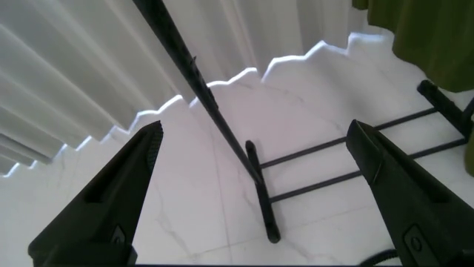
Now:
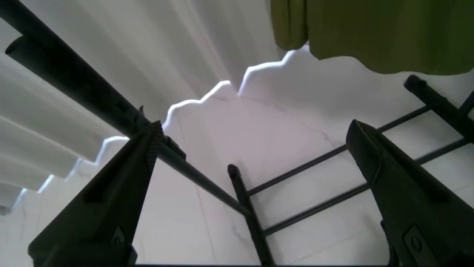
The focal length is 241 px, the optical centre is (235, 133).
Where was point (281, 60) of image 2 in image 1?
[304, 55]
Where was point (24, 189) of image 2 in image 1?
[65, 145]
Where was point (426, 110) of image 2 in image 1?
[434, 111]
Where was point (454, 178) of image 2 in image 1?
[449, 171]
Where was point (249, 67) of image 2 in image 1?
[274, 59]
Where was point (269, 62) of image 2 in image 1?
[293, 55]
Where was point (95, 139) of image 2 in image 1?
[131, 111]
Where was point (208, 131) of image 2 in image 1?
[231, 112]
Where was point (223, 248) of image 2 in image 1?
[233, 209]
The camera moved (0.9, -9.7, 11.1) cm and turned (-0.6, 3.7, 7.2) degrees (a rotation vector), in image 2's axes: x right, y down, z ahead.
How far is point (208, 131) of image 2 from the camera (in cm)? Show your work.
Match in image 1: (231, 112)
Lens distortion: small
With the camera's turn undone = (231, 112) rotated by (0.6, -3.7, -7.2) degrees = (213, 111)
Disparity in y = 111 - 131 = -20 px
Pixels from centre = 111 - 133 = -22 px
Depth = (focal length × move down - pixels from centre × move ahead) / disparity = (241 × (-9.7) - (-22) × 11.1) / (-20) = (-2337.7 - (-244.2)) / (-20) = -2093.5 / (-20) = 104.7 cm
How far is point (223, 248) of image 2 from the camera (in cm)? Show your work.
Match in image 1: (233, 209)
Lens distortion: small
With the camera's turn undone = (233, 209) rotated by (0.6, -3.7, -7.2) degrees = (227, 207)
Disparity in y = 207 - 248 = -41 px
Pixels from centre = 207 - 133 = 74 px
Depth = (focal length × move down - pixels from centre × move ahead) / disparity = (241 × (-9.7) - 74 × 11.1) / (-41) = (-2337.7 - 821.4) / (-41) = -3159.1 / (-41) = 77.1 cm
